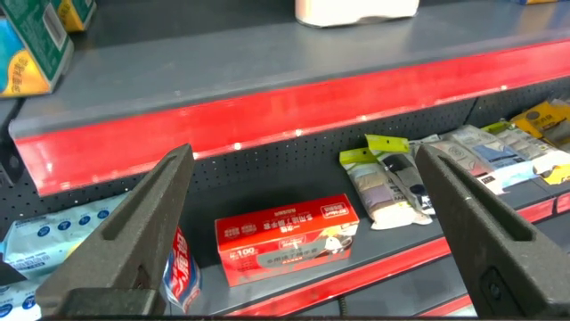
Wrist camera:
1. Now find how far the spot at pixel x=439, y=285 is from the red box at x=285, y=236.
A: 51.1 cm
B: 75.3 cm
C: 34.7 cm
B
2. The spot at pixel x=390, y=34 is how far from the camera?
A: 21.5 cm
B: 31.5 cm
B
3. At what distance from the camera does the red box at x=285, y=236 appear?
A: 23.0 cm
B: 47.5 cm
B
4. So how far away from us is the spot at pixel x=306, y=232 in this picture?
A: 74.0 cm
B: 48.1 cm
B
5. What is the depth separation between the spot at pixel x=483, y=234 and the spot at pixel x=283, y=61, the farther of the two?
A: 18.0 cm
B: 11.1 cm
A
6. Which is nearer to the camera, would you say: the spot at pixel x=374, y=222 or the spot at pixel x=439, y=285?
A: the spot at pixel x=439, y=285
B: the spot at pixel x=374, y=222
B
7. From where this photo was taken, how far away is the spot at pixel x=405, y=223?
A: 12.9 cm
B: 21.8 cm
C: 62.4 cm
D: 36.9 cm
C
